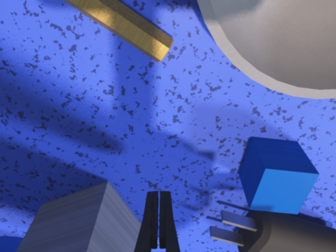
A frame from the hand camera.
### how far the block at pixel (276, 175) from the surface at (315, 13)
I need it in inches. Digits only.
2.2

### Tell me whether the surface at (315, 13) is closer to the camera than the plug at pixel (275, 233). Return a boolean.
True

### The surface at (210, 110) is how far from the cube at pixel (83, 223)? I need it in inches. Digits only.
2.8

### the camera and the cube at pixel (83, 223) more than 10 inches apart? Return a boolean.
False

### Depth order question: does the surface at (200, 205) come after the block at pixel (276, 175) going away from the camera? Return a boolean.
True

### How much farther than the surface at (194, 37) is the surface at (120, 178) from the camera? I need it in inches. Digits only.
1.4

